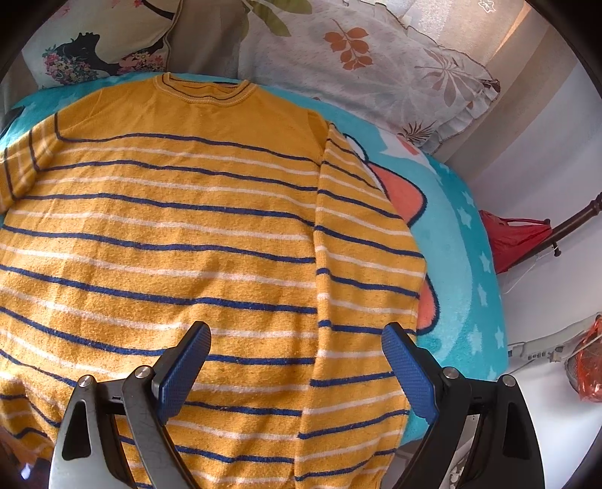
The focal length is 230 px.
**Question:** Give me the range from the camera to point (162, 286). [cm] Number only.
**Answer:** 14

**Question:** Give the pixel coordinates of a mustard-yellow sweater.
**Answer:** (180, 233)

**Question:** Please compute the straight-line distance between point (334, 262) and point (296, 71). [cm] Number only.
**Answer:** 32

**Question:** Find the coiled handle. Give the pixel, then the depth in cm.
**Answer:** not in the image

